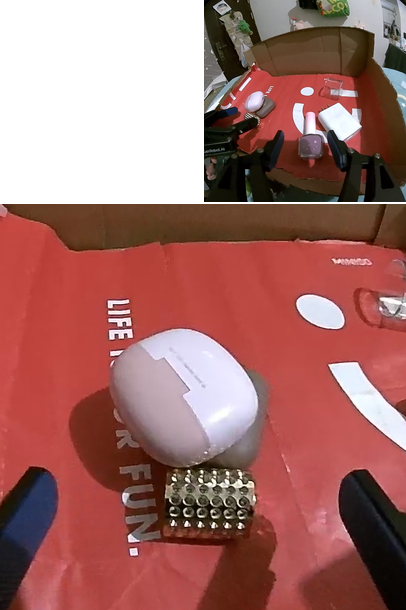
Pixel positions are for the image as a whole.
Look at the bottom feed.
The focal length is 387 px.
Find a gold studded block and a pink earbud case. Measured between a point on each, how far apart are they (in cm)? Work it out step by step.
Gold studded block: pixel (210, 504), depth ~ 12.2 cm
Pink earbud case: pixel (184, 403), depth ~ 12.0 cm
Offset across the image ~ 3.5 cm
Depth offset = 12.2 - 12.0 = 0.2 cm
Distance = sqrt(offset across the image**2 + depth offset**2) = sqrt(3.5**2 + 0.2**2) = 3.5 cm
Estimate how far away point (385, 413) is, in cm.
17.6
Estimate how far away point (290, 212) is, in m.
0.252
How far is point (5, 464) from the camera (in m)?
0.132
